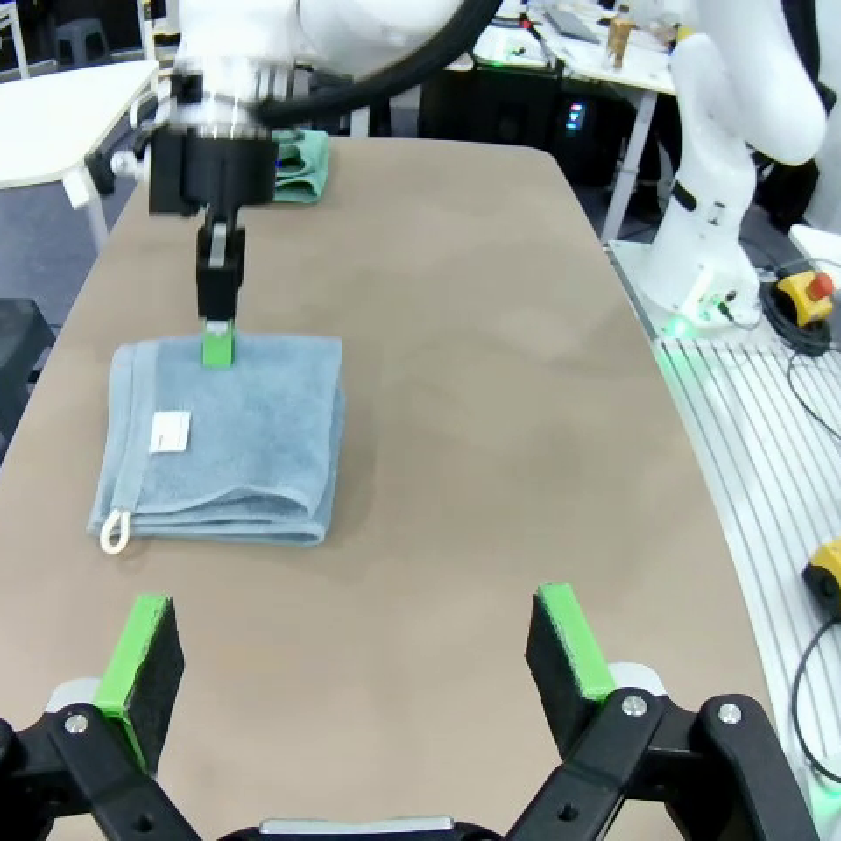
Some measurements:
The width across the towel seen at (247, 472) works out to 0.2 m.
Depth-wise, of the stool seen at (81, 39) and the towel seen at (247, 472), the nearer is the towel.
